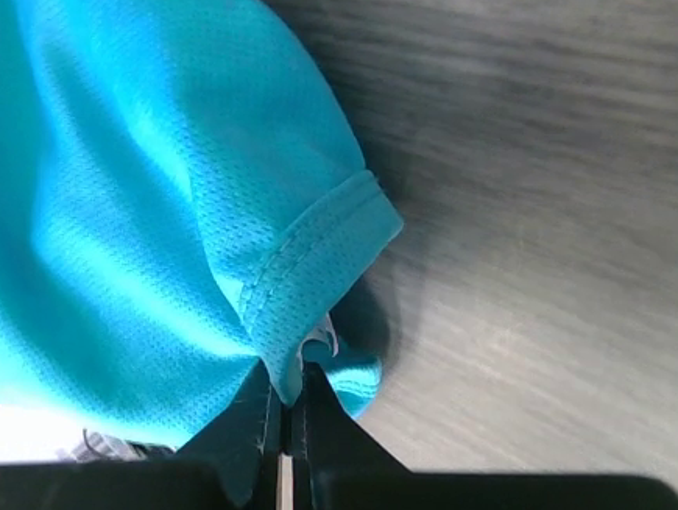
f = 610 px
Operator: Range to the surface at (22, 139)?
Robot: Approx. 15 cm.
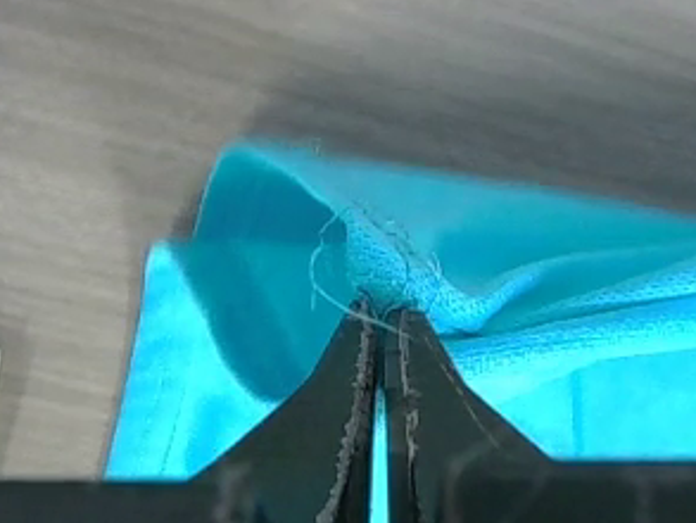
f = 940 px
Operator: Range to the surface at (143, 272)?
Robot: Approx. 29 cm.
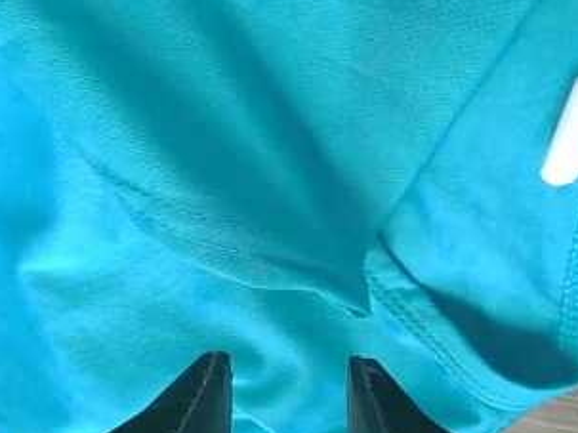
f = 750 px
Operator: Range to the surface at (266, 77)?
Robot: Approx. 20 cm.
